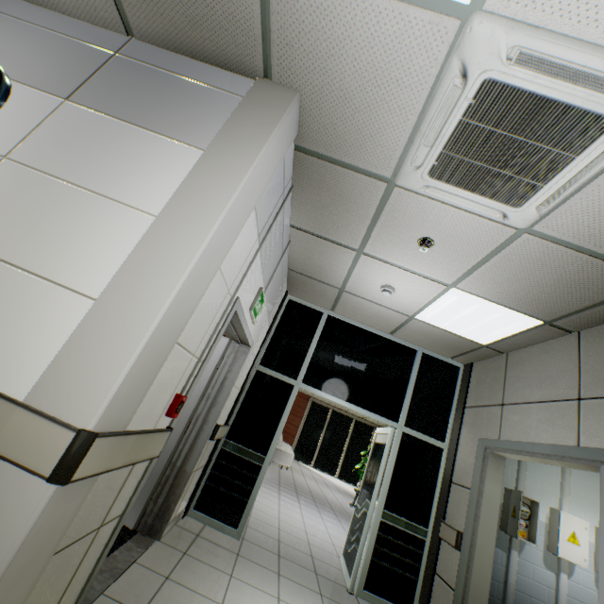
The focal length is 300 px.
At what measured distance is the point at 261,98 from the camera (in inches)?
73.9

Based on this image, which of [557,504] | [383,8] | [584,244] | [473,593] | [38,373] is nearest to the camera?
[38,373]

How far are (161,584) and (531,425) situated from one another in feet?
12.0

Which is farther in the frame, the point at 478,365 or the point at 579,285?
the point at 478,365

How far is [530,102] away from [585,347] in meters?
2.47

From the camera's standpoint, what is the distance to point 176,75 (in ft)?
6.35

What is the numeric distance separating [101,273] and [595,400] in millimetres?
3698

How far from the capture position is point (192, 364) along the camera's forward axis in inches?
79.4

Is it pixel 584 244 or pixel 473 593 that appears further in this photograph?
pixel 473 593

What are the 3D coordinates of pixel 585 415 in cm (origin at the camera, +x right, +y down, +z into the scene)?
(240, 96, 256)

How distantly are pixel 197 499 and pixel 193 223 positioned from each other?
12.7 ft

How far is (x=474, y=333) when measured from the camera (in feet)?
12.4

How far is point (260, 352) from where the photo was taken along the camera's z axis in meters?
4.59

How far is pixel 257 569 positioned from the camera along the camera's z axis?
324 cm

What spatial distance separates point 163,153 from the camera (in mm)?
1697

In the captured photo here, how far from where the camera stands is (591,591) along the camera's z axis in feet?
12.1

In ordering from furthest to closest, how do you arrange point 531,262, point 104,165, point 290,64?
point 531,262
point 290,64
point 104,165

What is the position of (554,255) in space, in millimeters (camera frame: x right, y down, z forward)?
(1902, -352, 2275)

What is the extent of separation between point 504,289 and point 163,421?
10.0ft

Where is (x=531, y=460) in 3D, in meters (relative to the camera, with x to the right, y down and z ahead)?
(2.32, 1.60, 3.05)

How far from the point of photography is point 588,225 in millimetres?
1965

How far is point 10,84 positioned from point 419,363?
5162 millimetres

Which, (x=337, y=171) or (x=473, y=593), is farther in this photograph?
(x=473, y=593)
